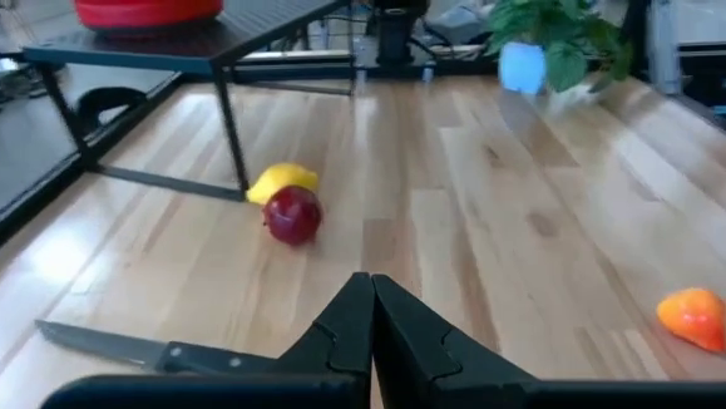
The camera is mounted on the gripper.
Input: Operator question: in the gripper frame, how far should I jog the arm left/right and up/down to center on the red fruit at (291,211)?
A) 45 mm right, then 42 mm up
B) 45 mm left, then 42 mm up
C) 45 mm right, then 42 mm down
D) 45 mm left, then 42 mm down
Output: D
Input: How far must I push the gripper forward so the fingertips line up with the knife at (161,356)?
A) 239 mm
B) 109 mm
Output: B
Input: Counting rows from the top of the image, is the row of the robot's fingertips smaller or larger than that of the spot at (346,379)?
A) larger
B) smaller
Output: B
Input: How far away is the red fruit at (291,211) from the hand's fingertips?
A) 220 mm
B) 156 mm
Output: A
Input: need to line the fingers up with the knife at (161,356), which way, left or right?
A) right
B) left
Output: B
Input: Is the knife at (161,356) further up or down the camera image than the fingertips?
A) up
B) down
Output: B
